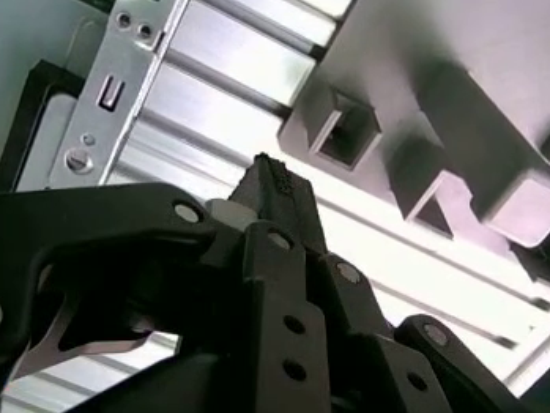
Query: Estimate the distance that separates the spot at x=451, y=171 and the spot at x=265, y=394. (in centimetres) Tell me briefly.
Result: The spot at x=451, y=171 and the spot at x=265, y=394 are 29.1 centimeters apart.
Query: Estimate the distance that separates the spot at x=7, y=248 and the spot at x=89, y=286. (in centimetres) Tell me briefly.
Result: The spot at x=7, y=248 and the spot at x=89, y=286 are 2.1 centimeters apart.
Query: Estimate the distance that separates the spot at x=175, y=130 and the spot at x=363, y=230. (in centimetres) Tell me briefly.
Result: The spot at x=175, y=130 and the spot at x=363, y=230 are 13.9 centimeters apart.
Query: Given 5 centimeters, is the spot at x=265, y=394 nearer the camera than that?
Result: no
